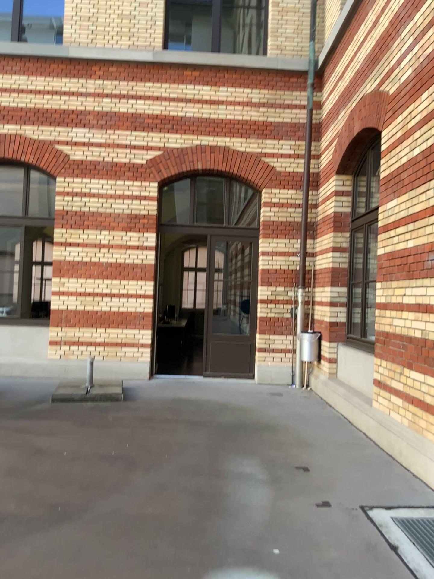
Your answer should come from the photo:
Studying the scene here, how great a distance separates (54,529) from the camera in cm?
279

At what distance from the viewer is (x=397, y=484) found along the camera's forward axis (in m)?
3.53

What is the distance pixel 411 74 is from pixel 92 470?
431 cm

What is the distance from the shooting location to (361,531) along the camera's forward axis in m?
2.83

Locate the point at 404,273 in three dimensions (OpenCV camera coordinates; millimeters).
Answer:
(1678, -127, 4312)

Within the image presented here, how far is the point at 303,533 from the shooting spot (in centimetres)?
280

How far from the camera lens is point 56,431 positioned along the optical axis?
15.1 feet

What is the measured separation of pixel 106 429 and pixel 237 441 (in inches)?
51.4

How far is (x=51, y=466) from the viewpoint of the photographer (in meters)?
3.76

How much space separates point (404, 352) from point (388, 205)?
4.69 feet

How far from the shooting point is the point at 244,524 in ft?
9.54

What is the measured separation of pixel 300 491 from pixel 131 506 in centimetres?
119

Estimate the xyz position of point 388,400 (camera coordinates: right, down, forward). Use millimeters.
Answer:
(1615, 1063, 4535)

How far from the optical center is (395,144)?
14.8 ft

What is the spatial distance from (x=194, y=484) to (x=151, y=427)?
147 centimetres

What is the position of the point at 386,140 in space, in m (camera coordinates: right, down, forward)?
(1.64, -1.43, 4.66)

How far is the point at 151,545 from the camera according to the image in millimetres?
2654
